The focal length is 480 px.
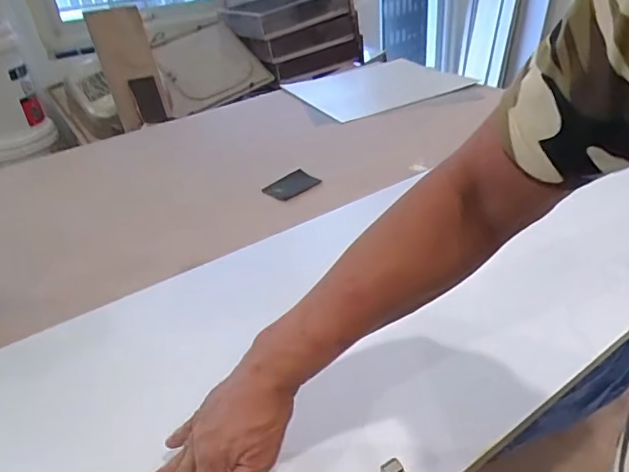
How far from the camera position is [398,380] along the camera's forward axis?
1.763 ft

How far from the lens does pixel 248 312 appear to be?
798 millimetres

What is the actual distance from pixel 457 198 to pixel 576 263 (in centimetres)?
41.2

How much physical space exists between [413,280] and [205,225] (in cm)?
67.9

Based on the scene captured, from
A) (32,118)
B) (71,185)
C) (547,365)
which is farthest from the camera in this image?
(32,118)

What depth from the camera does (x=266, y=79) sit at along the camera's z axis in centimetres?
226.9

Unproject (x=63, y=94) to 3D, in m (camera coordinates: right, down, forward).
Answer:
(-1.022, -0.578, 1.963)

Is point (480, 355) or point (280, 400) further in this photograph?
point (480, 355)

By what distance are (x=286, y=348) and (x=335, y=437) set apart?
6.26 inches

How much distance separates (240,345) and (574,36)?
2.185 ft

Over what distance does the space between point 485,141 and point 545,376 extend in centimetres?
32.0

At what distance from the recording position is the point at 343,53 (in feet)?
8.200

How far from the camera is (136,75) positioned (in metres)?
1.641

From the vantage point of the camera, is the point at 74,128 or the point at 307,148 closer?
the point at 307,148

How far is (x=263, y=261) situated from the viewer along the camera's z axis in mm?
805

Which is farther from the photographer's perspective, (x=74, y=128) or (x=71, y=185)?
(x=74, y=128)

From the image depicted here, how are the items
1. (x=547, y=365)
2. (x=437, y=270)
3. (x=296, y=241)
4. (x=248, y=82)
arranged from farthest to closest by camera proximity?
1. (x=248, y=82)
2. (x=296, y=241)
3. (x=547, y=365)
4. (x=437, y=270)

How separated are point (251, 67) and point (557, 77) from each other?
207.5cm

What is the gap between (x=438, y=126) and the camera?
1.386 metres

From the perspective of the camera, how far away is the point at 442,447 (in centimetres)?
47.5

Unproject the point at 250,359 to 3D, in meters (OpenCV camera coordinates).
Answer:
(-0.053, 0.103, 0.399)

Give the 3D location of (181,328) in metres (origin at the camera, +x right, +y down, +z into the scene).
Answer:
(-0.210, 0.145, 0.753)

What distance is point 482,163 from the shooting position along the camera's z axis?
0.344 meters
